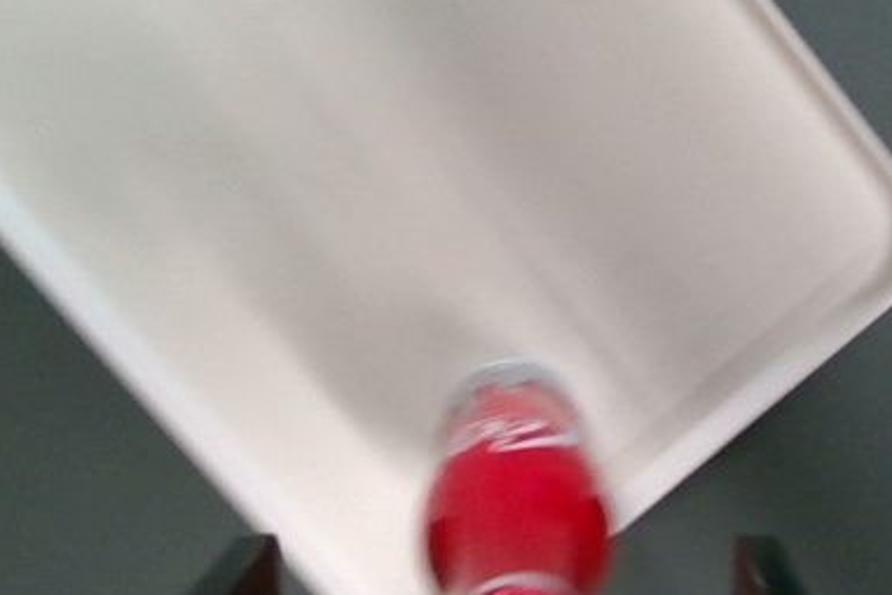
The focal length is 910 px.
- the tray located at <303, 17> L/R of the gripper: left
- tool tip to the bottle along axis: 69 mm
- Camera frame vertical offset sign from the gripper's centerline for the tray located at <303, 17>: up
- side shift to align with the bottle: right 1 mm
